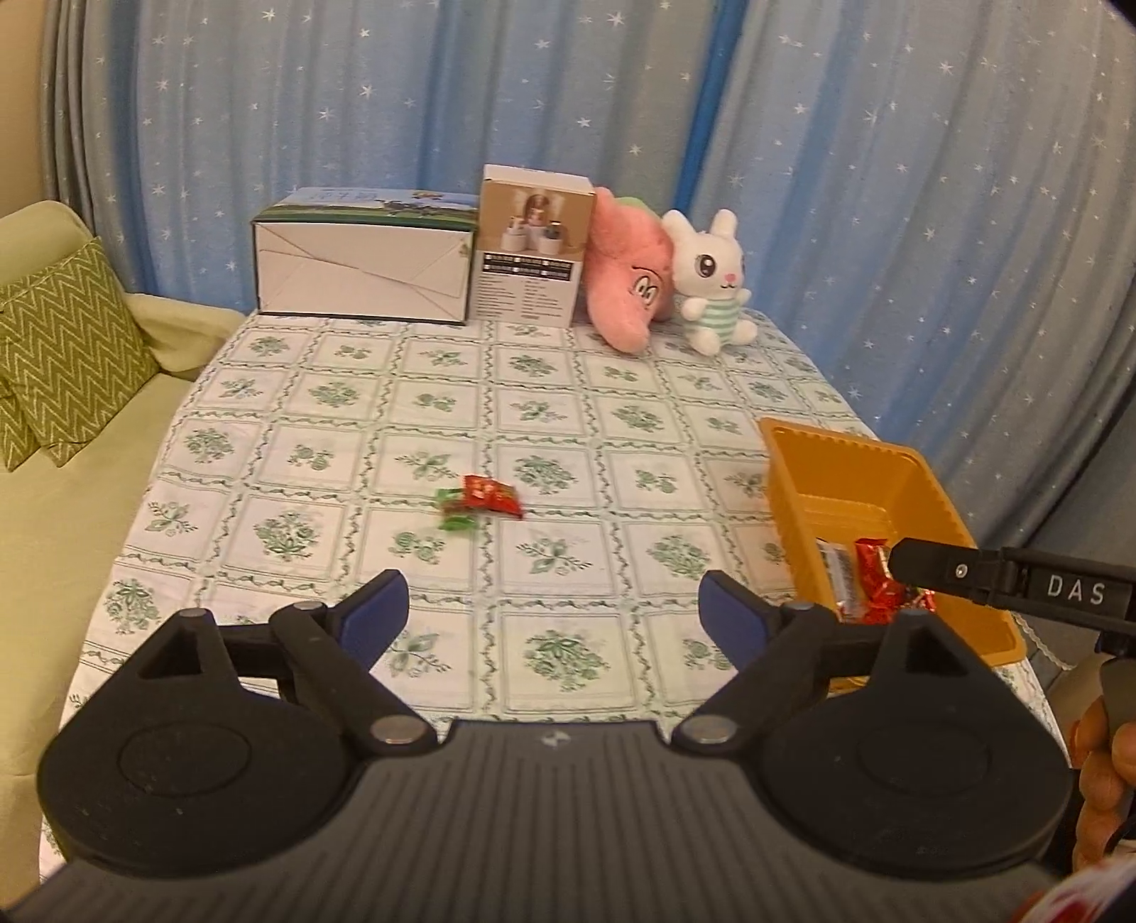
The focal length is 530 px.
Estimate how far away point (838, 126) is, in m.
0.701
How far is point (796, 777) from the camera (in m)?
0.048
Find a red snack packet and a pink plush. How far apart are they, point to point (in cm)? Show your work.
Red snack packet: at (490, 495), depth ≈ 40.6 cm
Pink plush: at (629, 254), depth ≈ 65.2 cm
Offset across the image ≈ 32.2 cm
Depth offset = 65.2 − 40.6 = 24.6 cm
Straight-line distance = √(offset across the image² + depth offset²) = √(32.2² + 24.6²) = 40.5 cm
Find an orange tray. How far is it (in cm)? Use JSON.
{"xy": [838, 488], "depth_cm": 49.5}
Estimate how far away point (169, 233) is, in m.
0.947
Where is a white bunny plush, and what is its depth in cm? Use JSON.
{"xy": [708, 260], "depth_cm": 62.8}
